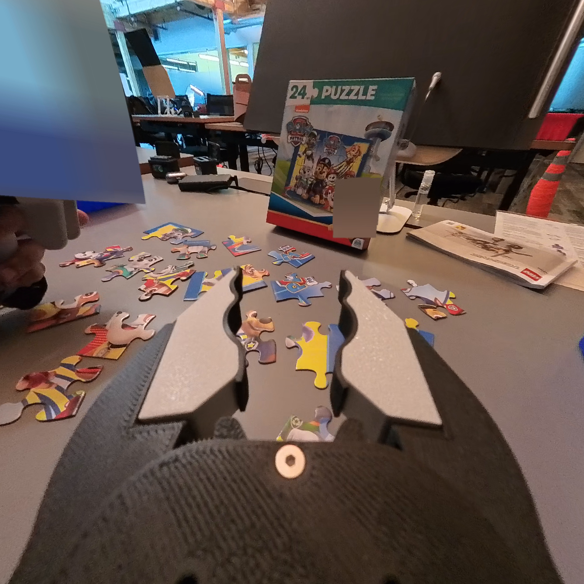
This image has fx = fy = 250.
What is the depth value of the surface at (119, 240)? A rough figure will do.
0.40 m

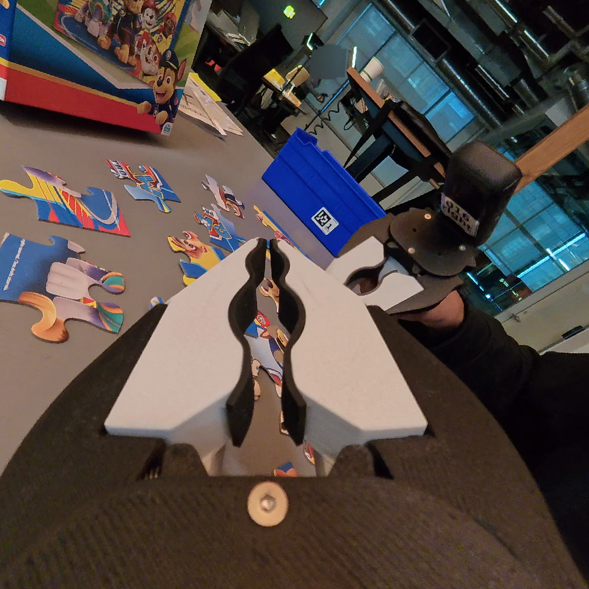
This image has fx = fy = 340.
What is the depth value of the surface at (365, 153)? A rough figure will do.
1.77 m

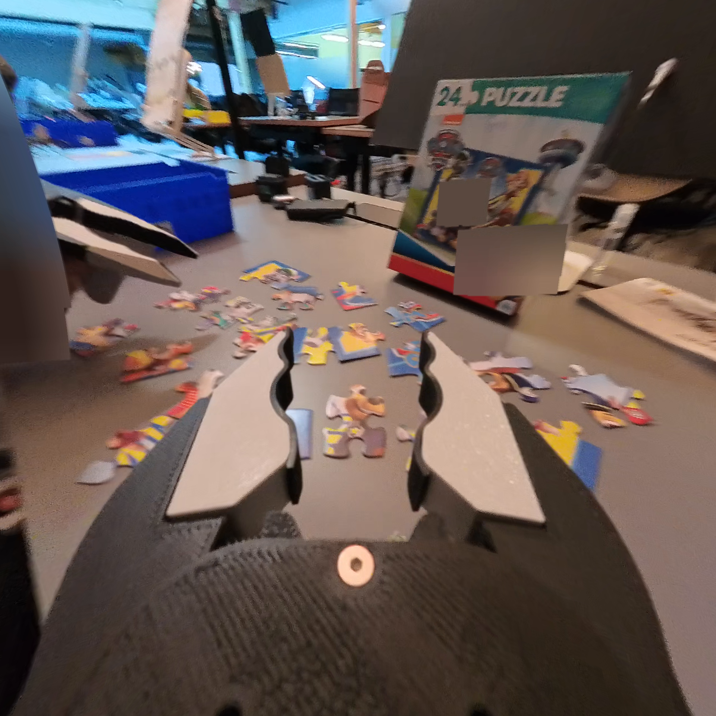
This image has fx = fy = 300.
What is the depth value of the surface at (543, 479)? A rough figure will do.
0.07 m

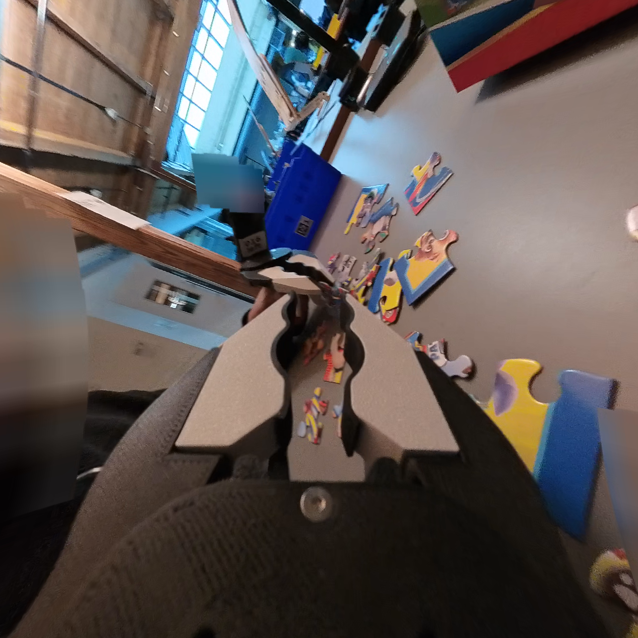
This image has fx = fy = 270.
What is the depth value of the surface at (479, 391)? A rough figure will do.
0.14 m

